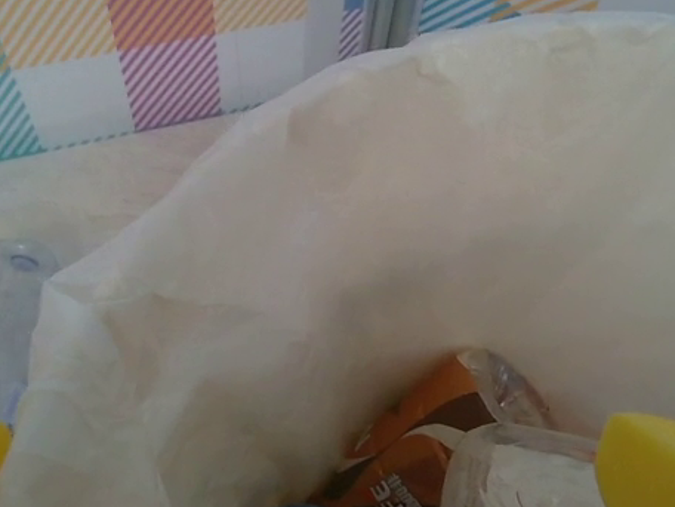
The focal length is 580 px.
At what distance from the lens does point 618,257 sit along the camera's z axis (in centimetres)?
19.3

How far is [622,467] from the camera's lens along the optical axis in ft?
0.302

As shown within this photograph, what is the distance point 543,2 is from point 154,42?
31.4cm

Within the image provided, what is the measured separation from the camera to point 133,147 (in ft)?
1.717

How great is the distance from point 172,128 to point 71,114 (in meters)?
0.092

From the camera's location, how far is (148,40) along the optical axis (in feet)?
1.597

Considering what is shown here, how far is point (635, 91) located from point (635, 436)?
0.343 feet

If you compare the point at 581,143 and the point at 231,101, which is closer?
the point at 581,143

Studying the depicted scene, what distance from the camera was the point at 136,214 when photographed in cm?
47.7

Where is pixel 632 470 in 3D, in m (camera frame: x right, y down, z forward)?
(0.043, 0.032, 0.089)

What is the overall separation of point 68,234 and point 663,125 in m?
0.427

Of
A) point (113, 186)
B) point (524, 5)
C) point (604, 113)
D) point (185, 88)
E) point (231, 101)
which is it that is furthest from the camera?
point (231, 101)

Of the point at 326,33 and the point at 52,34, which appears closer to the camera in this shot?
the point at 52,34

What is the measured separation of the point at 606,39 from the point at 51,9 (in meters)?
0.430

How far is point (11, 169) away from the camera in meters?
0.493

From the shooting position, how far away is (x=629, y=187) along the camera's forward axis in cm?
17.7

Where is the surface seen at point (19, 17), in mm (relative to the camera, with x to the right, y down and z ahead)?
(-247, -184, 425)

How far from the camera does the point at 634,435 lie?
0.088m

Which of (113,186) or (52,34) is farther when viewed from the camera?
(113,186)

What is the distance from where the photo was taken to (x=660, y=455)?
8.2 cm

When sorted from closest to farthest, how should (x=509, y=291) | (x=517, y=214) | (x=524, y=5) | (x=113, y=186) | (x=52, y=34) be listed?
(x=517, y=214), (x=509, y=291), (x=524, y=5), (x=52, y=34), (x=113, y=186)

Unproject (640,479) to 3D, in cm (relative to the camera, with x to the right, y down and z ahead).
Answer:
(4.3, 3.2, 8.7)

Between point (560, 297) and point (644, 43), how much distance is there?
0.301 ft
